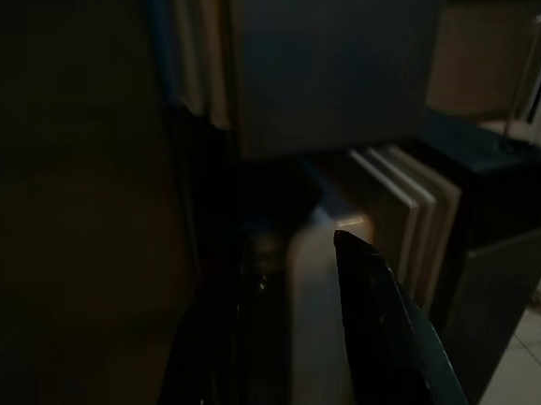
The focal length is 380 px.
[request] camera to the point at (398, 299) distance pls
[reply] 7.5 cm.
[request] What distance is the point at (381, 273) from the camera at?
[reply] 8.2 cm.
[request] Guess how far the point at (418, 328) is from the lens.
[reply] 7.0 cm.
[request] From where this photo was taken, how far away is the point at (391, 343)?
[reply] 6.7 cm.
